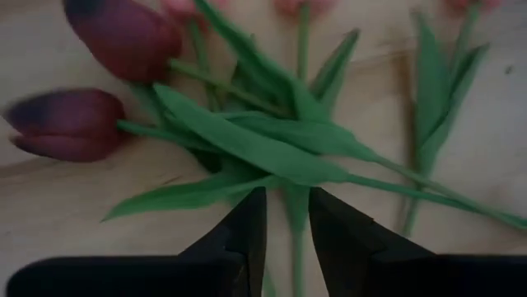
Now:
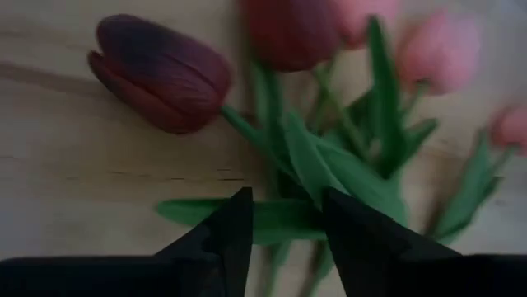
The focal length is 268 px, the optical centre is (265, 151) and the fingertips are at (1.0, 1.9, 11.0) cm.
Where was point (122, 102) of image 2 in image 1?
[54, 159]
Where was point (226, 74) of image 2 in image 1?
[110, 100]
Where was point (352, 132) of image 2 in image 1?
[244, 97]
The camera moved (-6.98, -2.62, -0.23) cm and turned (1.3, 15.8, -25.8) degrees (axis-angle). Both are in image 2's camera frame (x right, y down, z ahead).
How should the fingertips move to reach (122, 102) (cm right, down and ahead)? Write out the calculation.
In image 1: (54, 159)
Lens distortion: small
Without the rotation = (54, 159) rotated by (-1.3, -15.8, 25.8) degrees = (-75, 26)
Disparity in x = -75 - 122 = -197 px
Pixels from centre = -75 - 265 = -340 px
Depth = (focal length * move right - pixels from centre * move ahead) / disparity = (268 * (-6.98) - (-340) * (-0.23)) / (-197) = (-1870.64 - 78.2) / (-197) = -1948.84 / (-197) = 9.9 cm
Right of the camera = (x - centre x) * depth / focal length = (122 - 265) * 9.9 / 268 = -5.3 cm
Down from the camera = (y - centre y) * depth / focal length = (102 - 151) * 9.9 / 268 = -1.8 cm
Offset = (right, down, depth) - fingertips = (-5.3, -1.8, 9.9) - (1.0, 1.9, 11.0) = (-6.3, -3.7, -1.1) cm
Is that point where the fingertips would close? no
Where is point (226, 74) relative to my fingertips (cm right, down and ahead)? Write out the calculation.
In image 1: (110, 100)
Lens distortion: small
Without the rotation = (110, 100) rotated by (-1.3, -15.8, 25.8) degrees = (43, 2)
Disparity in x = 43 - 226 = -183 px
Pixels from centre = 43 - 265 = -222 px
Depth = (focal length * move right - pixels from centre * move ahead) / disparity = (268 * (-6.98) - (-222) * (-0.23)) / (-183) = (-1870.64 - 51.06) / (-183) = -1921.7 / (-183) = 10.5 cm
Right of the camera = (x - centre x) * depth / focal length = (226 - 265) * 10.5 / 268 = -1.5 cm
Down from the camera = (y - centre y) * depth / focal length = (74 - 151) * 10.5 / 268 = -3.0 cm
Offset = (right, down, depth) - fingertips = (-1.5, -3.0, 10.5) - (1.0, 1.9, 11.0) = (-2.5, -4.9, -0.5) cm
Is that point where the fingertips would close? no
